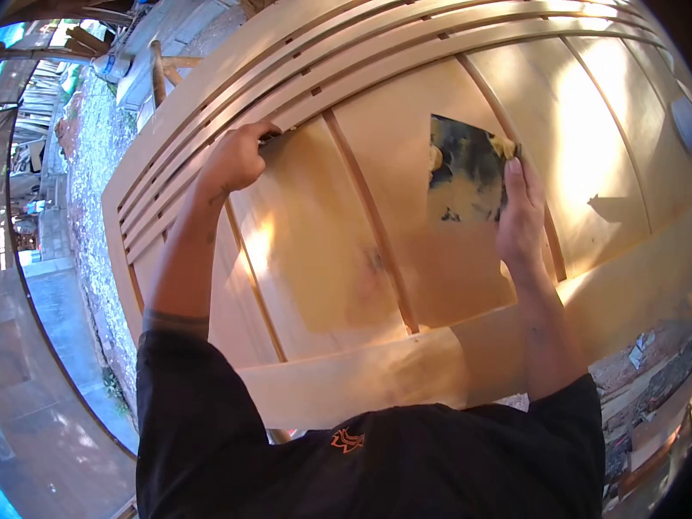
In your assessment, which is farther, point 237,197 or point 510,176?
point 237,197

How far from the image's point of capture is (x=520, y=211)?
8.19 inches

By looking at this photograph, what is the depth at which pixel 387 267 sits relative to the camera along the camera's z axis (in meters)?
0.344

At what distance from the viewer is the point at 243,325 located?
0.433 meters

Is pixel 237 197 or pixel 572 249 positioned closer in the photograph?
pixel 572 249

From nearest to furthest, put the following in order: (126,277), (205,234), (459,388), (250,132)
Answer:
(205,234) < (250,132) < (459,388) < (126,277)

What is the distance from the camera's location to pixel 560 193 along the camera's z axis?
25.2 cm

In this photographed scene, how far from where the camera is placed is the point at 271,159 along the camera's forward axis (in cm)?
37.9

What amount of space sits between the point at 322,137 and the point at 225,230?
0.227 m

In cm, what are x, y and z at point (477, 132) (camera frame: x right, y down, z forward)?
(13.4, -12.7, 22.3)

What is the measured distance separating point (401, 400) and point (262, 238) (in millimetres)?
323

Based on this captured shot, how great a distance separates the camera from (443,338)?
314 mm

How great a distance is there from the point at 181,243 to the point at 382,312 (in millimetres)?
258

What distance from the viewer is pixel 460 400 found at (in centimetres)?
31.3

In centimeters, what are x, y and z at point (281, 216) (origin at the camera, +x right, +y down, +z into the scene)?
(-9.4, -6.4, 38.3)

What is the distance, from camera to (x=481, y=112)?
0.905 feet

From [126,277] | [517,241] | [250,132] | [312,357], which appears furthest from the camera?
[126,277]

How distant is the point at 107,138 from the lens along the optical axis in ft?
8.290

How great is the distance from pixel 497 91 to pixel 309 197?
0.310m

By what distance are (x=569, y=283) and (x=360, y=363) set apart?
0.313 m

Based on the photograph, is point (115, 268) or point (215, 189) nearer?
point (215, 189)

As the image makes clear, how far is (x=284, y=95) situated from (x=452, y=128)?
273mm

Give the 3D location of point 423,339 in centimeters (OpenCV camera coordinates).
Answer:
(10.1, 10.2, 32.3)
